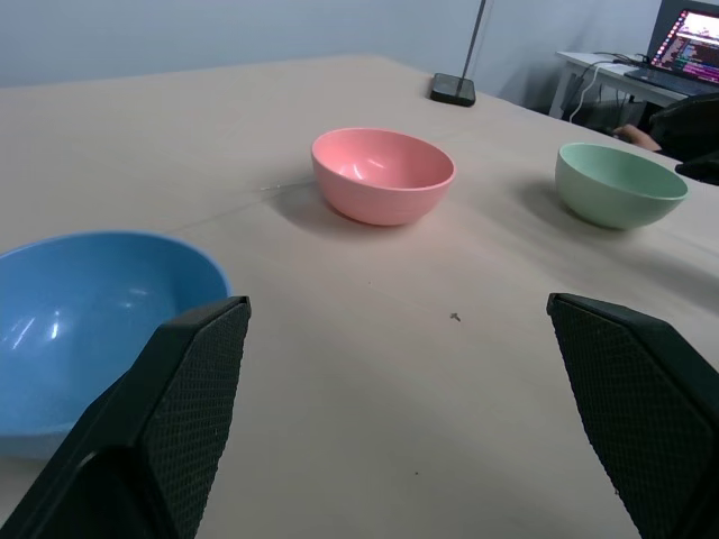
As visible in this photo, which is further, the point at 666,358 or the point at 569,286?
the point at 569,286

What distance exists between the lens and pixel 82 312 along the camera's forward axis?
25.7 cm

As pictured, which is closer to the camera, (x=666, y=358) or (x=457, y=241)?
(x=666, y=358)

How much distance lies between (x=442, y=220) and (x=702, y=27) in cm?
143.7

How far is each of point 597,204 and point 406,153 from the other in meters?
0.195

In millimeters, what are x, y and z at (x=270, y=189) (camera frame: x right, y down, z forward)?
(-86, -79, 427)

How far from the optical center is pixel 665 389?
0.065 m

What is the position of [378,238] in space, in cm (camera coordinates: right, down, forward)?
(1.6, -2.8, 38.1)

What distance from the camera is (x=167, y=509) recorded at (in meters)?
0.062

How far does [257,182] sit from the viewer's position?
434mm

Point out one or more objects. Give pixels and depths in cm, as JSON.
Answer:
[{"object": "laptop", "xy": [688, 44], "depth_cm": 132.3}]

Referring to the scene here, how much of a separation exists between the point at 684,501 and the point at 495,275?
309 millimetres

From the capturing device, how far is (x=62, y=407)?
0.716 ft

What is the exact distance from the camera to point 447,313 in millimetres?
318

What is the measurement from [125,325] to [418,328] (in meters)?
0.184

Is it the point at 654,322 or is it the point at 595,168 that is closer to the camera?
the point at 654,322

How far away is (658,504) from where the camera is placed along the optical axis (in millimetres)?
66

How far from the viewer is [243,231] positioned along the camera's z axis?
367 millimetres
